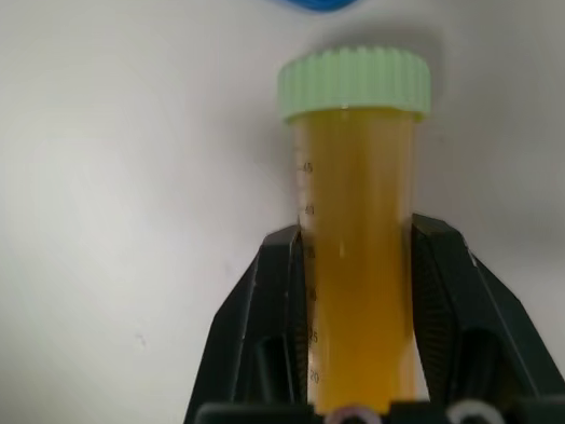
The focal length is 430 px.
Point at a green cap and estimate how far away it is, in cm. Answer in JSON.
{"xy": [347, 77], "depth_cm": 7.9}
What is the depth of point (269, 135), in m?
0.115
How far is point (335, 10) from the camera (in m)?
0.110
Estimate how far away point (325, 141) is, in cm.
8.4
